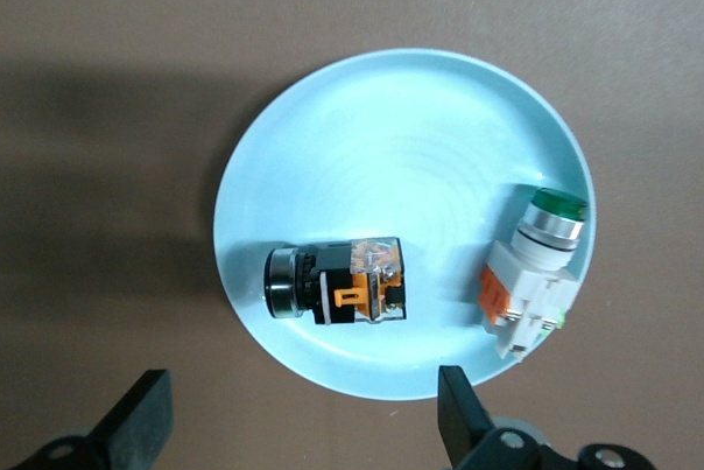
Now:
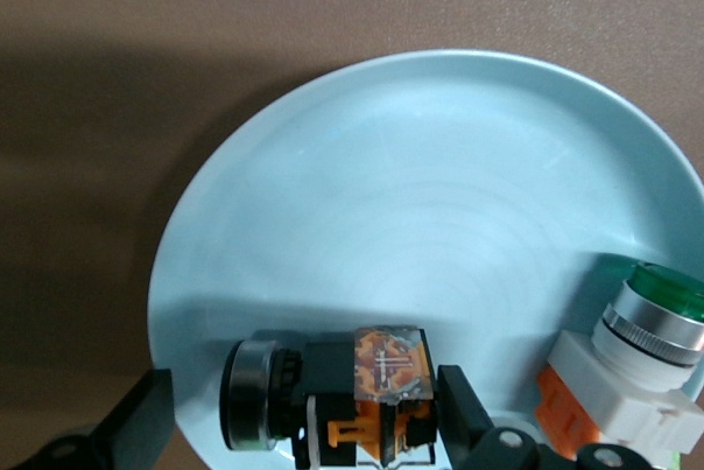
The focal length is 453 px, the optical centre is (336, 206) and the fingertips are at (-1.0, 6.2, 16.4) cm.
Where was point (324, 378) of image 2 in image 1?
[331, 262]
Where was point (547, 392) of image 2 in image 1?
[485, 283]
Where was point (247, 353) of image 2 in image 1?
[279, 256]
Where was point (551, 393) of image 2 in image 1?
[487, 283]
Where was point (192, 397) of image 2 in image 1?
[246, 292]
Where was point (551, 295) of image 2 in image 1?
[485, 215]
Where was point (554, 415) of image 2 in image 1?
[488, 297]
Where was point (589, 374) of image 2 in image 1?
[506, 263]
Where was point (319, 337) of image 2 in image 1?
[327, 245]
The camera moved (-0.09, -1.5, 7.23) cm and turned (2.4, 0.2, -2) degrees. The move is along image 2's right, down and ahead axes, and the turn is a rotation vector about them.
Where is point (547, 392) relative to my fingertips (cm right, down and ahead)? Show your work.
Match in image 1: (485, 283)
Lens distortion: small
Corrected for the turn = (485, 283) rotated by (-2.4, -0.2, 2) degrees = (481, 308)
Disparity in y = 308 - 392 = -84 px
Pixels from centre = 308 - 206 = 102 px
Depth = (focal length × move down - pixels from centre × move ahead) / disparity = (453 × (-1.5) - 102 × 7.23) / (-84) = (-679.5 - 737.46) / (-84) = -1416.96 / (-84) = 16.9 cm
Right of the camera = (x - centre x) × depth / focal length = (547 - 336) × 16.9 / 453 = 7.9 cm
Down from the camera = (y - centre y) × depth / focal length = (392 - 206) × 16.9 / 453 = 6.9 cm
From the fingertips = (right, down, depth) - fingertips = (7.9, 6.9, 16.9) - (-1.0, 6.2, 16.4) = (8.9, 0.7, 0.5) cm
Would closing now pinch that exact spot? no
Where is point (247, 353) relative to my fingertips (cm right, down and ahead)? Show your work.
Match in image 1: (279, 256)
Lens distortion: small
Corrected for the turn = (279, 256) rotated by (-2.4, -0.2, 2) degrees = (275, 273)
Disparity in y = 273 - 353 = -80 px
Pixels from centre = 273 - 206 = 67 px
Depth = (focal length × move down - pixels from centre × move ahead) / disparity = (453 × (-1.5) - 67 × 7.23) / (-80) = (-679.5 - 484.41) / (-80) = -1163.91 / (-80) = 14.5 cm
Right of the camera = (x - centre x) × depth / focal length = (247 - 336) × 14.5 / 453 = -2.8 cm
Down from the camera = (y - centre y) × depth / focal length = (353 - 206) × 14.5 / 453 = 4.7 cm
From the fingertips = (right, down, depth) - fingertips = (-2.8, 4.7, 14.5) - (-1.0, 6.2, 16.4) = (-1.8, -1.5, -1.9) cm
Would closing now pinch that exact spot? maybe
